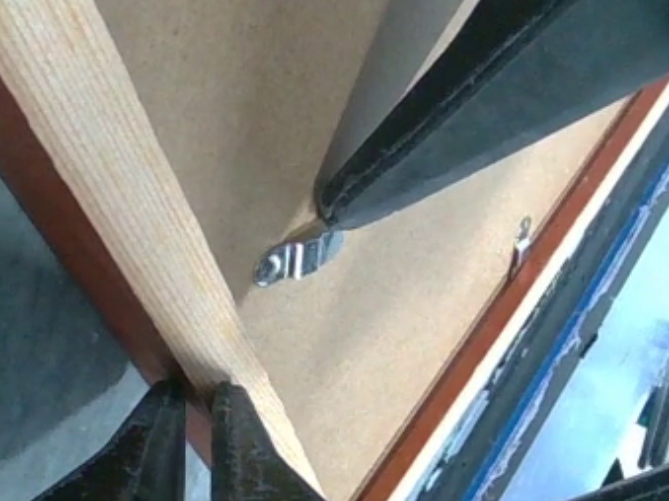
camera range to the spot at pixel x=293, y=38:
0.139 m.
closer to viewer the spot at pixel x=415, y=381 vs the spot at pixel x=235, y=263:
The spot at pixel x=235, y=263.
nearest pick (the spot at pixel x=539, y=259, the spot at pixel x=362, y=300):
The spot at pixel x=362, y=300.
